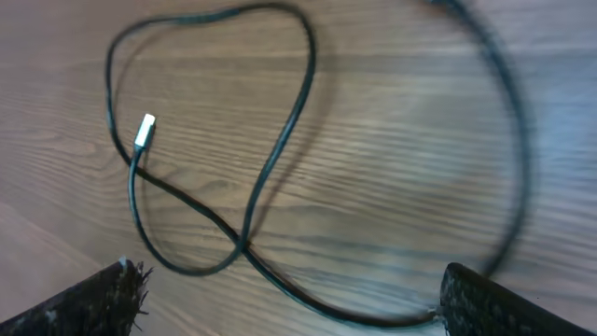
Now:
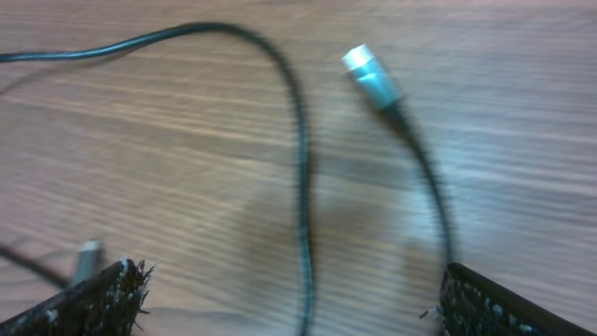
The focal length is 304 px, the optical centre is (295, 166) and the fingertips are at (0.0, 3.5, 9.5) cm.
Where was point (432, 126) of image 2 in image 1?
[492, 11]
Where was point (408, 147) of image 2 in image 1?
[469, 34]
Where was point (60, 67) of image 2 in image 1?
[173, 28]
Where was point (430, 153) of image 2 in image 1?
[493, 35]
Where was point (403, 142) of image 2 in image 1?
[463, 28]
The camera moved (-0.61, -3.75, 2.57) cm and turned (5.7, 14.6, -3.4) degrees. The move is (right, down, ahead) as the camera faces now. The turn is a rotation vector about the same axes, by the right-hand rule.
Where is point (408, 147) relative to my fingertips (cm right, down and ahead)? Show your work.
In image 1: (469, 34)
Lens distortion: small
Corrected for the turn = (469, 34) rotated by (-5.7, -14.6, 3.4) degrees = (379, 87)
Parallax in y = 87 - 147 = -60 px
Pixels from centre = 87 - 166 = -79 px
Depth = (focal length * move down - pixels from centre * move ahead) / parallax = (304 * (-3.75) - (-79) * 2.57) / (-60) = (-1140 - (-203.03)) / (-60) = -936.97 / (-60) = 15.6 cm
Right of the camera = (x - centre x) * depth / focal length = (408 - 295) * 15.6 / 304 = 5.8 cm
Down from the camera = (y - centre y) * depth / focal length = (147 - 166) * 15.6 / 304 = -1.0 cm
From the fingertips = (right, down, depth) - fingertips = (5.8, -1.0, 15.6) - (0.0, 3.5, 9.5) = (5.8, -4.5, 6.1) cm
Between the fingers? no
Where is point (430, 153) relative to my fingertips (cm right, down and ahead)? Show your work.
In image 1: (493, 35)
Lens distortion: small
Corrected for the turn = (493, 35) rotated by (-5.7, -14.6, 3.4) degrees = (397, 90)
Parallax in y = 90 - 153 = -63 px
Pixels from centre = 90 - 166 = -76 px
Depth = (focal length * move down - pixels from centre * move ahead) / parallax = (304 * (-3.75) - (-76) * 2.57) / (-63) = (-1140 - (-195.32)) / (-63) = -944.68 / (-63) = 15.0 cm
Right of the camera = (x - centre x) * depth / focal length = (430 - 295) * 15.0 / 304 = 6.7 cm
Down from the camera = (y - centre y) * depth / focal length = (153 - 166) * 15.0 / 304 = -0.6 cm
From the fingertips = (right, down, depth) - fingertips = (6.7, -0.6, 15.0) - (0.0, 3.5, 9.5) = (6.7, -4.1, 5.5) cm
Between the fingers? no
